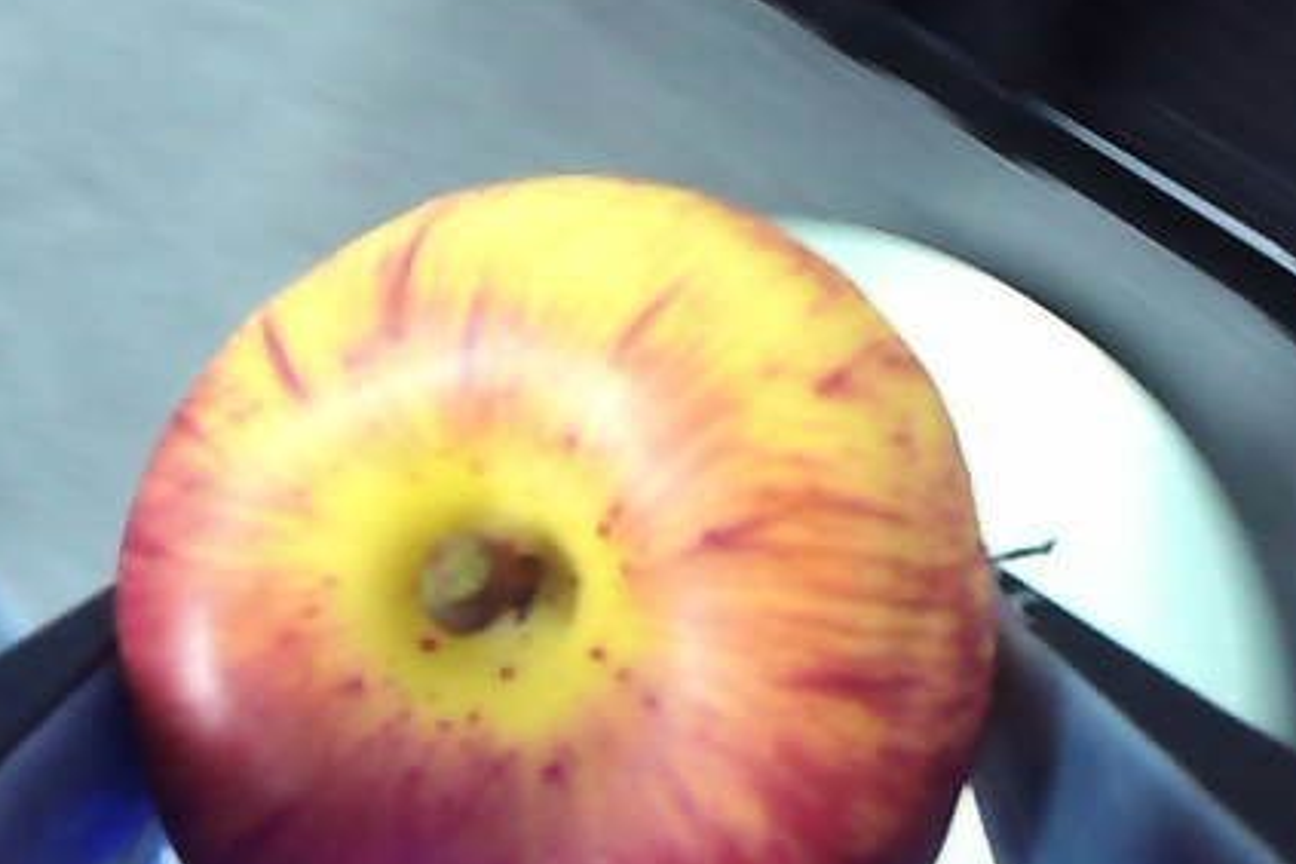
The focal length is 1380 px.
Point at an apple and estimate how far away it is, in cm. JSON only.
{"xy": [553, 598], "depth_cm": 9.4}
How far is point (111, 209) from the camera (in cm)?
44.2
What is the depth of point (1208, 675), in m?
0.28
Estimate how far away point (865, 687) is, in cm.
8.9
